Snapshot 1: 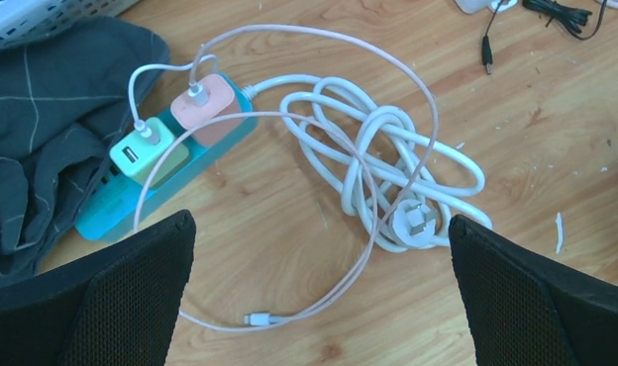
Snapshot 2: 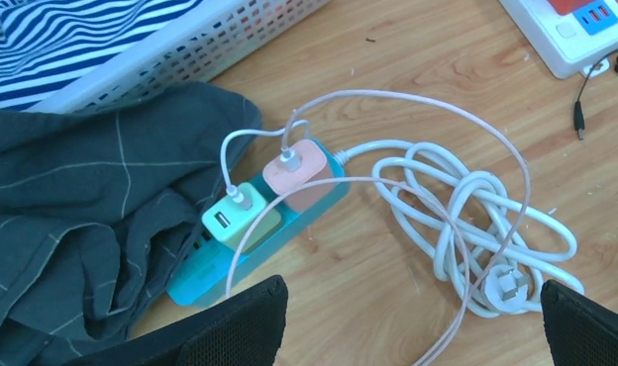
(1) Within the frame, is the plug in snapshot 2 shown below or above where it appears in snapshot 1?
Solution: Below.
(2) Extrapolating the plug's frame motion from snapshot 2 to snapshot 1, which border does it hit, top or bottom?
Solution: Top.
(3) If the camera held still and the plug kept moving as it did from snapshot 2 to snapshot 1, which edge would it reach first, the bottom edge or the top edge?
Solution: The top edge.
